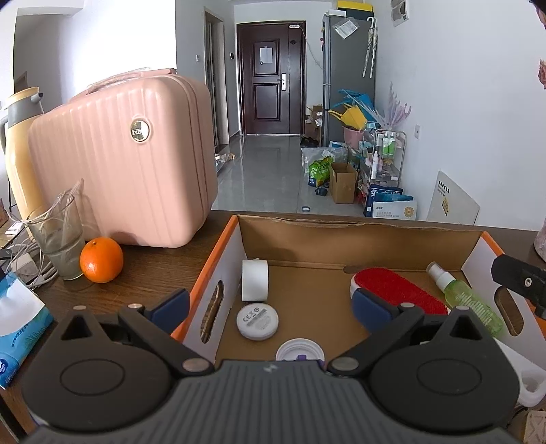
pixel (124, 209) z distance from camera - 0.305m.
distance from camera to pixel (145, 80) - 0.221m.
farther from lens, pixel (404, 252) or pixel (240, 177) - Pixel (240, 177).
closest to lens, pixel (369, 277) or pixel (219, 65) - Pixel (369, 277).
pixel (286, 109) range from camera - 4.172m.
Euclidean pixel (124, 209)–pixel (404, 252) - 0.370m.
